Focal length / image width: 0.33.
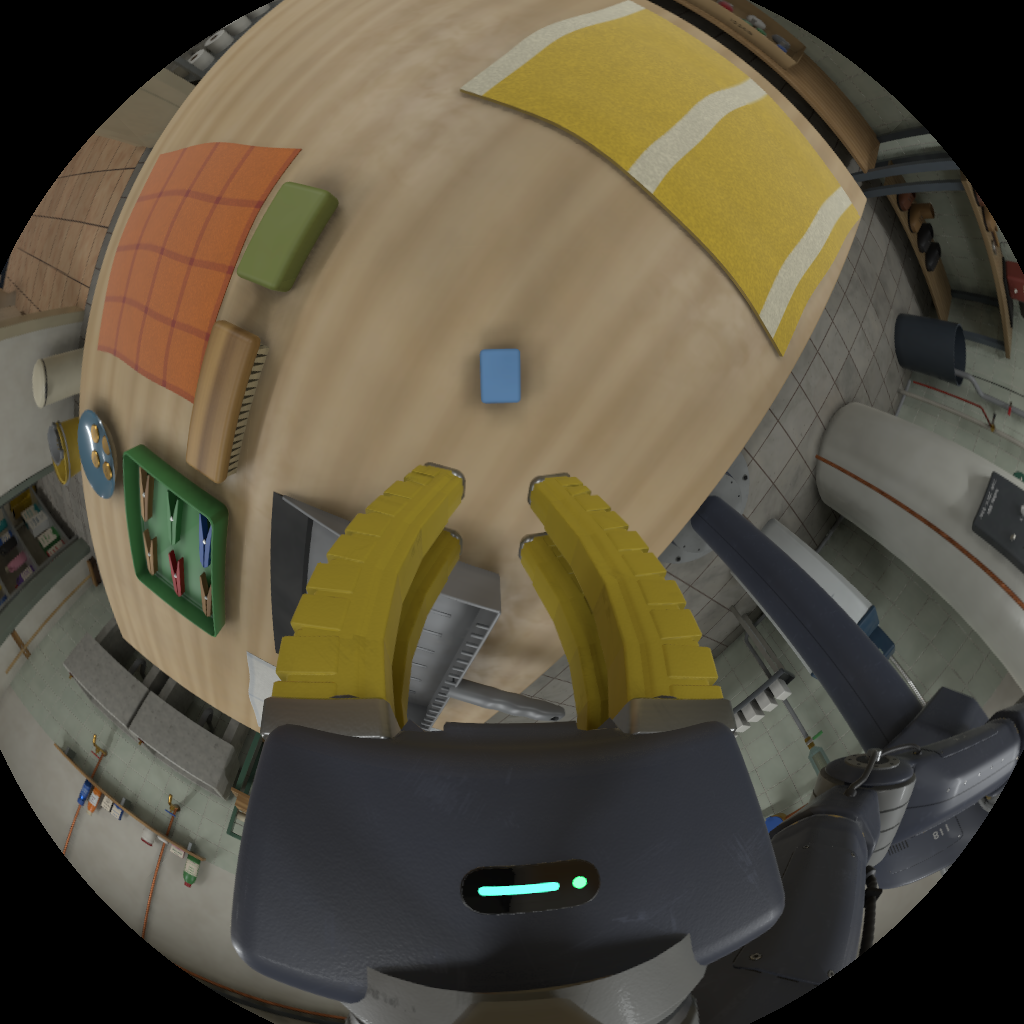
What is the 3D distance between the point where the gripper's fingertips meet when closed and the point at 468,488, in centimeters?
11.5

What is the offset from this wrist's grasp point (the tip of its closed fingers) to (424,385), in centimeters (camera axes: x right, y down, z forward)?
(-5.3, -9.1, 7.3)

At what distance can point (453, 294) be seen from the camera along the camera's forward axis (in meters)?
0.192

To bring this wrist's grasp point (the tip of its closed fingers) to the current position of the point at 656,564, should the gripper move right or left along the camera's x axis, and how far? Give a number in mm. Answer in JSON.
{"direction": "right", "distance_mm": 51}

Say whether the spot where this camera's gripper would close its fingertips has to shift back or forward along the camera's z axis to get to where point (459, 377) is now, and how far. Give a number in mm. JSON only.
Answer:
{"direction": "forward", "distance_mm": 72}

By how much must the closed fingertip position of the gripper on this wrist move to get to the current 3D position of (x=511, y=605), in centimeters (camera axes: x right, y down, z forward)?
(0.7, 8.5, 16.5)

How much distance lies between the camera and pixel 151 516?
9.36 inches

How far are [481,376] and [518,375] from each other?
0.024 m

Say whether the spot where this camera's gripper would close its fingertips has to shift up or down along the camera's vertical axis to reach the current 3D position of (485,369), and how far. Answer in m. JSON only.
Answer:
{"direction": "up", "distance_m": 0.093}

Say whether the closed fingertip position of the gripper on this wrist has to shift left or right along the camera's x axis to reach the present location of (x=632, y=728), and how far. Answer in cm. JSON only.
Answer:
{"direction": "right", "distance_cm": 3.0}

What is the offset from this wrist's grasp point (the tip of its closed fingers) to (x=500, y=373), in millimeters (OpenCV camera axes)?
(1, -91, 57)

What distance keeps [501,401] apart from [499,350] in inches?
1.32

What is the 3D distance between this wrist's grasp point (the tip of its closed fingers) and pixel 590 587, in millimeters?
61

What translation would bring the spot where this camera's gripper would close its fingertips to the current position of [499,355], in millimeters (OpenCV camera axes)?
(0, -102, 52)

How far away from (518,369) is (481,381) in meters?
0.025

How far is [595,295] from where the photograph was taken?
0.644 ft

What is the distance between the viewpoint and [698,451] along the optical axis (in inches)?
9.91

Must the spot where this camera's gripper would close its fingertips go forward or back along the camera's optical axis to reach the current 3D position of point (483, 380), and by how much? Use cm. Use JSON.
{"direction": "forward", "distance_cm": 5.9}

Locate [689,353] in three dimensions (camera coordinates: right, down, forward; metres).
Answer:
(0.135, -0.121, 0.215)

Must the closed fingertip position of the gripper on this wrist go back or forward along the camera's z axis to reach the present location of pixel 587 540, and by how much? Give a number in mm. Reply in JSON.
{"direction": "back", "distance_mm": 42}
